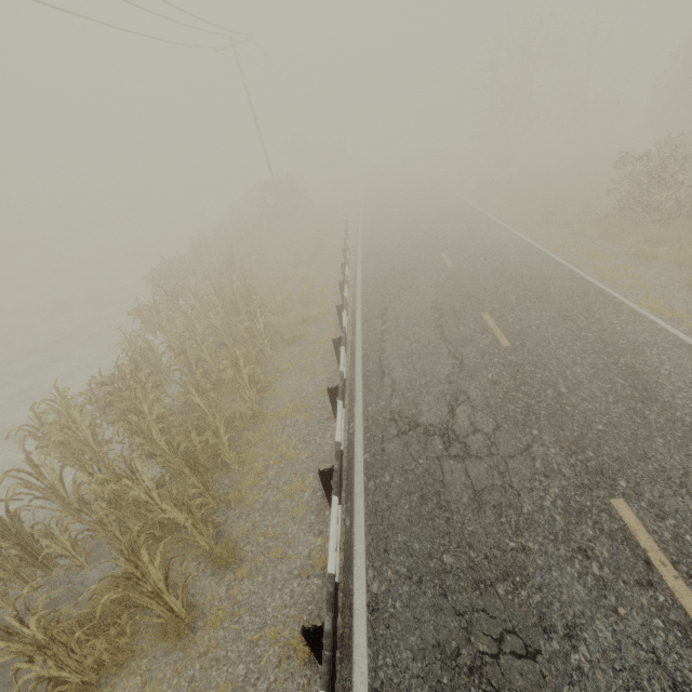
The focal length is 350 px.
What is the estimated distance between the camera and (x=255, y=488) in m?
6.46

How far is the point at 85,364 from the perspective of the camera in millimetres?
13344

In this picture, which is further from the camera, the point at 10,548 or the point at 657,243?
the point at 657,243

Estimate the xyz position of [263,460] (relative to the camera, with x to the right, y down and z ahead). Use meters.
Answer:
(-1.68, 2.32, 7.02)

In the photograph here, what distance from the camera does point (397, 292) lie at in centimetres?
1230

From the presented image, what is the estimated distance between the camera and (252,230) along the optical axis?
21984 mm

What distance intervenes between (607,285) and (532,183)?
1694 cm

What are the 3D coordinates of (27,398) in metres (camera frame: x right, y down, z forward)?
(-10.94, 1.80, 11.88)

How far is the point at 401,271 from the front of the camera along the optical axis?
13898mm

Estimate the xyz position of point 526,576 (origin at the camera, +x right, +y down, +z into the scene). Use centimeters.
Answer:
(221, 283, 425)

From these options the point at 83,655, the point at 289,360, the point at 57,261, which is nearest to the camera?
the point at 83,655

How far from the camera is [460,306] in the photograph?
411 inches

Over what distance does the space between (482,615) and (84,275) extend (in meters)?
33.9

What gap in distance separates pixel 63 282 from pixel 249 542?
30500 millimetres

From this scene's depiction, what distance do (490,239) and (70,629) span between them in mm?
17071

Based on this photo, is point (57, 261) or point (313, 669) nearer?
point (313, 669)

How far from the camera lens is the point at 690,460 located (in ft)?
16.8

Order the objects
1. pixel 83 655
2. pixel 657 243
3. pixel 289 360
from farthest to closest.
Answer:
pixel 657 243 → pixel 289 360 → pixel 83 655

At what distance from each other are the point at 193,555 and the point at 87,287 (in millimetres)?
25445

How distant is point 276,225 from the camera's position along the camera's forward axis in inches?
1005

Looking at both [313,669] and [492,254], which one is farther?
[492,254]

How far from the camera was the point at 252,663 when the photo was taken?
4230 millimetres
